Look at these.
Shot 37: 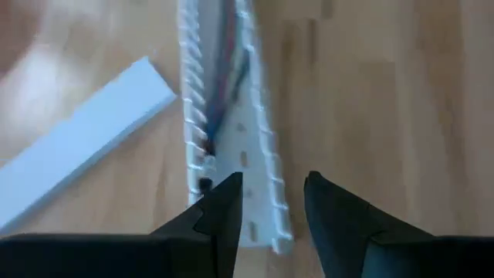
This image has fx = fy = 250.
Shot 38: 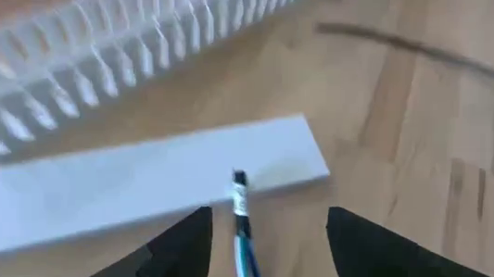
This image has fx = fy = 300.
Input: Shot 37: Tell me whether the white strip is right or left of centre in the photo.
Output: left
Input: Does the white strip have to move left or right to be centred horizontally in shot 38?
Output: right
